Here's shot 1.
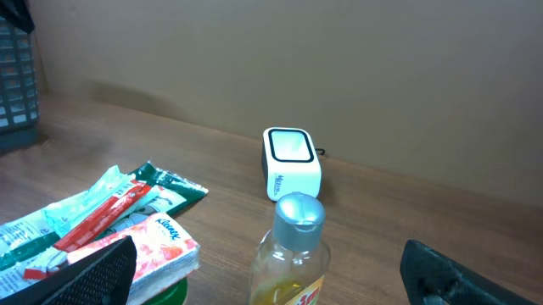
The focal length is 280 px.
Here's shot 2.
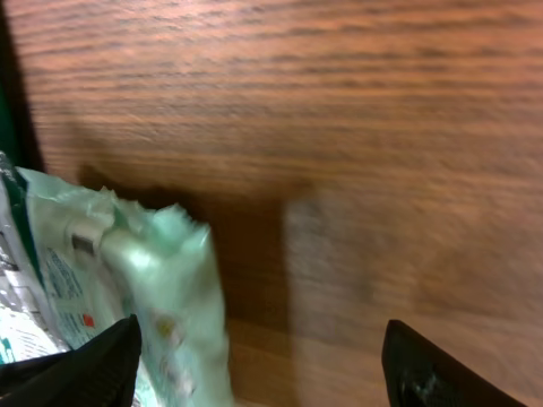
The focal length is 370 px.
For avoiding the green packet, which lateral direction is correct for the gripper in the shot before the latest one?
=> right
